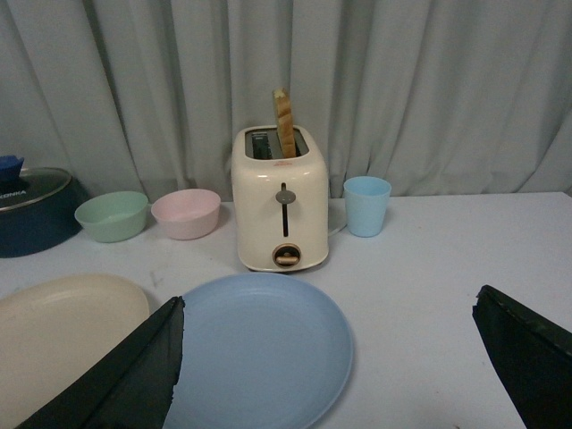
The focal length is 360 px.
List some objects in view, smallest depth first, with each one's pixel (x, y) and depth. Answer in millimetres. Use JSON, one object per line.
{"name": "blue plate", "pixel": [261, 350], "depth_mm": 400}
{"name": "beige plate", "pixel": [52, 332], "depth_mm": 427}
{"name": "cream toaster", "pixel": [281, 203], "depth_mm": 429}
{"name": "bread slice", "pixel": [281, 103], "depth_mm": 471}
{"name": "blue cup", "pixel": [366, 198], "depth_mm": 555}
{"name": "dark blue pot", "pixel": [37, 209], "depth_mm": 556}
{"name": "green bowl", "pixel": [117, 216], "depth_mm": 670}
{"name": "pink bowl", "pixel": [192, 214], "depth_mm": 671}

